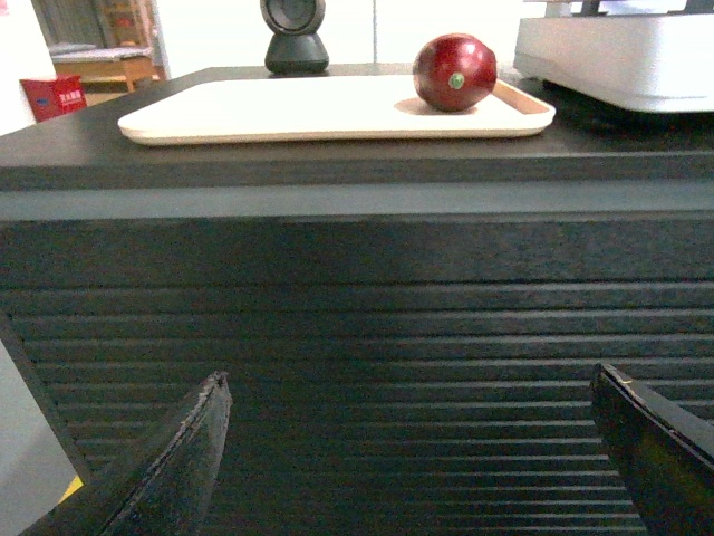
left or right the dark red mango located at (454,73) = right
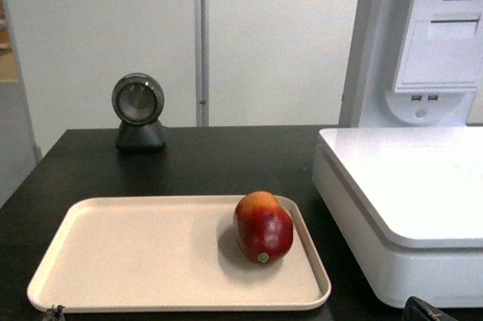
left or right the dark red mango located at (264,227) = right
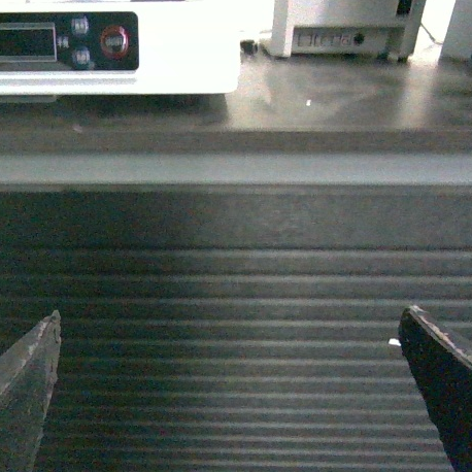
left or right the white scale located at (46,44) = left
